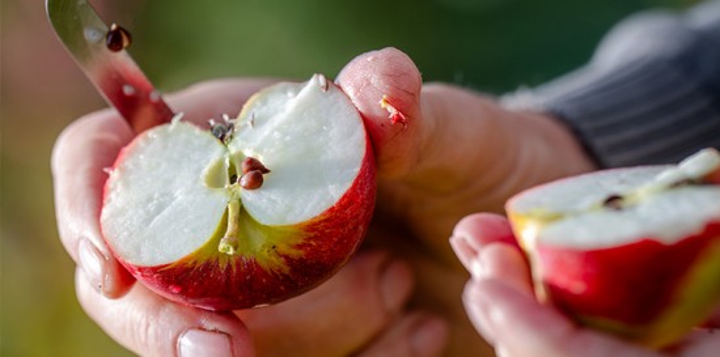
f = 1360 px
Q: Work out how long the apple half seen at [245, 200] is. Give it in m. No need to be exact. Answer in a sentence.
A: The estimate for the length of the apple half seen at [245, 200] is 0.07 metres.
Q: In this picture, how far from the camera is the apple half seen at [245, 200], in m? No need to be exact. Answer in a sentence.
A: From where the picture was taken, the apple half seen at [245, 200] is about 0.34 metres away.
